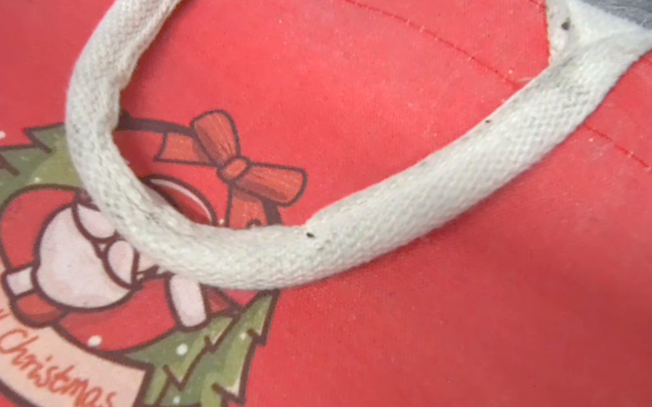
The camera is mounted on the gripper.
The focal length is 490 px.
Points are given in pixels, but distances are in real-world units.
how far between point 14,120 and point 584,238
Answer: 15.8 cm
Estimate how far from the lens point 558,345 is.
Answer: 10.6 cm
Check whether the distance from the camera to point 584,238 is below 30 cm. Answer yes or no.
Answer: yes
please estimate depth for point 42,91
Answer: 14.9 cm
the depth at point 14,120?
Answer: 14.2 cm
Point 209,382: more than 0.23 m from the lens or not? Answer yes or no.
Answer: no
